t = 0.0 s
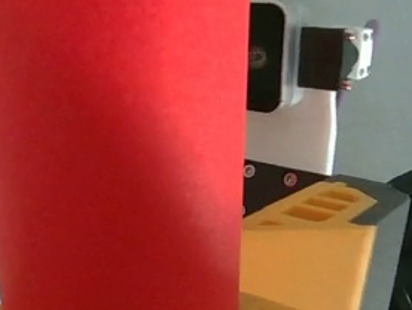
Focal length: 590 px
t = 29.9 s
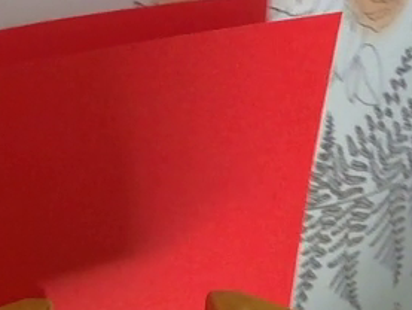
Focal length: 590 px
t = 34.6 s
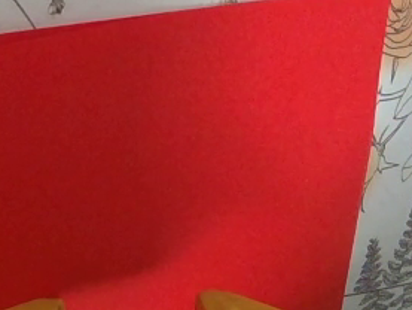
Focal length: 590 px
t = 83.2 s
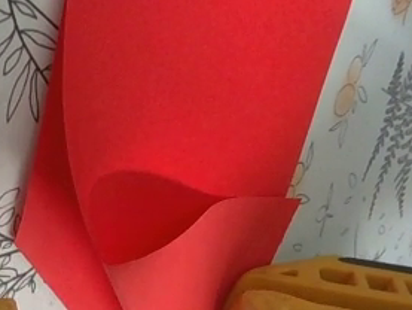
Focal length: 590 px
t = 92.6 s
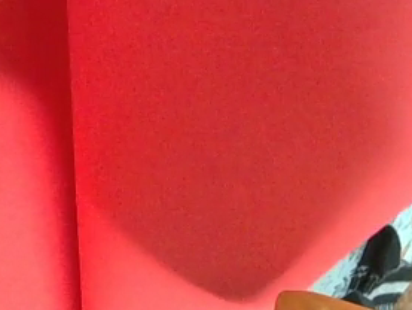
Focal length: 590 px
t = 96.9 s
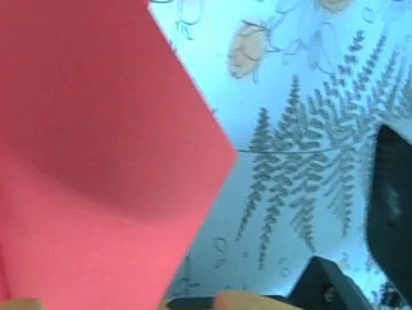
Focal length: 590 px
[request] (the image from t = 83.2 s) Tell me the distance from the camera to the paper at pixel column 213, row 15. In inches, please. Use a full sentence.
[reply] In camera coordinates, the paper at pixel column 213, row 15 has a depth of 4.8 in.
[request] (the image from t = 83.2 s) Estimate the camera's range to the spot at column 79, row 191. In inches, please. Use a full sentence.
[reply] Along the camera's viewing axis, the spot at column 79, row 191 is 4.2 in out.
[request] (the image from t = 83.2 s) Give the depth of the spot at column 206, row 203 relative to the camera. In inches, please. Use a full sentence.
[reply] The camera depth at the spot at column 206, row 203 is 5.7 in.
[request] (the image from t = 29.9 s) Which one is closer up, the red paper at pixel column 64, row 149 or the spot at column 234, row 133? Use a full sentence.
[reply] Of the red paper at pixel column 64, row 149 and the spot at column 234, row 133, the lower depth value goes to the red paper at pixel column 64, row 149.
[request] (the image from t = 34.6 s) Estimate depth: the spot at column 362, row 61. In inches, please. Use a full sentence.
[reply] The estimated depth of the spot at column 362, row 61 from the camera is 4.9 in.
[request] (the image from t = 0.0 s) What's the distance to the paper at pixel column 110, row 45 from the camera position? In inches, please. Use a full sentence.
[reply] The z-distance from the camera to the paper at pixel column 110, row 45 is 2.1 in.
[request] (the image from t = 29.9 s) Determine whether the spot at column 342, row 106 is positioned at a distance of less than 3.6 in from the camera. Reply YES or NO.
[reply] NO
